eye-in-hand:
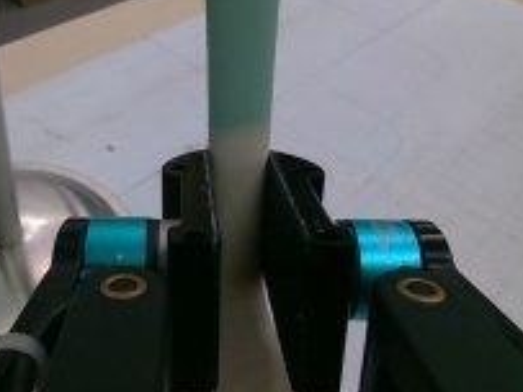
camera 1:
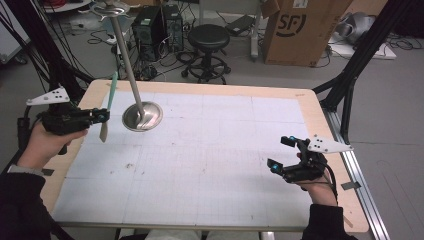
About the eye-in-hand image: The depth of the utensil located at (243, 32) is 0.085 m.
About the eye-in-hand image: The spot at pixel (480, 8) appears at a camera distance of 0.652 m.
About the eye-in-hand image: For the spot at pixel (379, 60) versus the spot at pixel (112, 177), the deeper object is the spot at pixel (379, 60).
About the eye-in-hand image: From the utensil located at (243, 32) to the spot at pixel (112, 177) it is 0.291 m.
